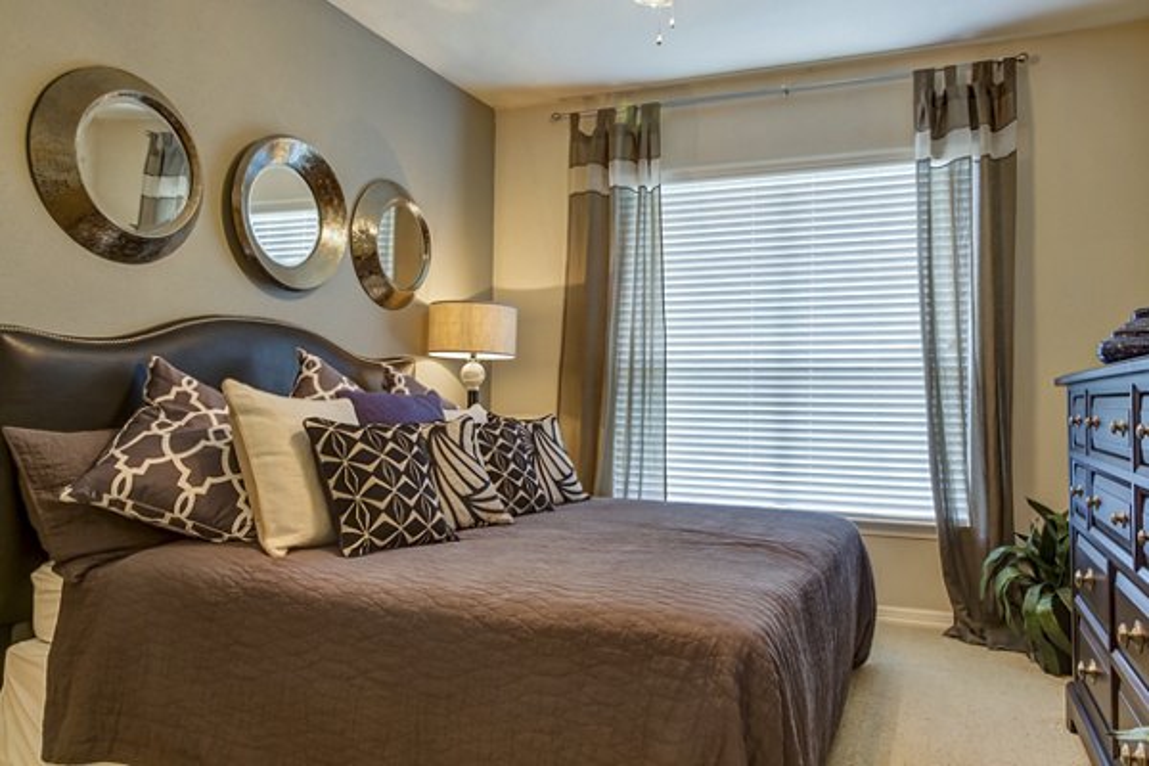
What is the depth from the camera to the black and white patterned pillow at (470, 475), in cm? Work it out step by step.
Edges: (441, 422), (483, 527)
Real span across the view ≈ 35.8 cm
Span in the image = √((483 - 441)² + (527 - 422)²) = 113 px
Focal length ≈ 770 px
Depth = focal length · real span / span in the image = 770 · 35.8 / 113 = 243.9 cm
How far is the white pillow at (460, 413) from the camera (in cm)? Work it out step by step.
Edges: (443, 414), (487, 414)
Real span across the view ≈ 17.0 cm
Span in the image = 487 - 443 = 44 px
Depth = focal length · real span / span in the image = 770 · 17.0 / 44 = 297.5 cm
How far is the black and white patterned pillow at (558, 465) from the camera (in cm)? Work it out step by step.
Edges: (536, 418), (572, 503)
Real span across the view ≈ 35.9 cm
Span in the image = √((572 - 536)² + (503 - 418)²) = 92 px
Depth = focal length · real span / span in the image = 770 · 35.9 / 92 = 300.5 cm
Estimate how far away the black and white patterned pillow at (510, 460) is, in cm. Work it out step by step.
Edges: (495, 416), (527, 514)
Real span across the view ≈ 36.9 cm
Span in the image = √((527 - 495)² + (514 - 416)²) = 103 px
Depth = focal length · real span / span in the image = 770 · 36.9 / 103 = 275.9 cm
